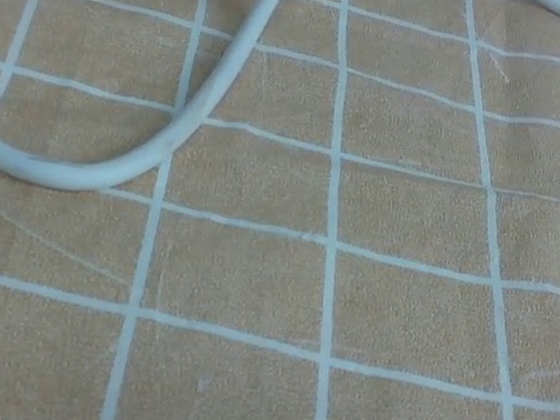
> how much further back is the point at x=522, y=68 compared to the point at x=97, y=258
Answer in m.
by 0.126 m
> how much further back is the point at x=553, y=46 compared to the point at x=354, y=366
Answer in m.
by 0.129 m
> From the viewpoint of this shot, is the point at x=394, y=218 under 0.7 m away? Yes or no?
Yes
